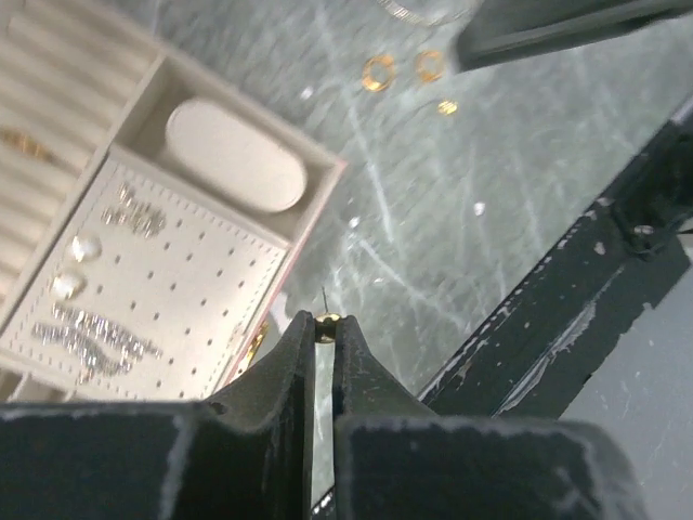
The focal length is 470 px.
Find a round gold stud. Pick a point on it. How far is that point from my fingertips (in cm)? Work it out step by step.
Where the fingertips would meet: at (330, 317), depth ≈ 14.9 cm
Round gold stud: at (375, 86), depth ≈ 33.8 cm
Forward = object depth − fingertip depth = 33.8 − 14.9 = 18.9 cm
Right of the fingertips ≈ 2.5 cm
Down from the fingertips ≈ -14.5 cm
Straight-line distance = √(forward² + right² + down²) = √(18.9² + 2.5² + (-14.5)²) = 24.0 cm
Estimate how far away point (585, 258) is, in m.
0.408
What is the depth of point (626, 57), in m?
0.416
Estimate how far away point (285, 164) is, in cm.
23.5
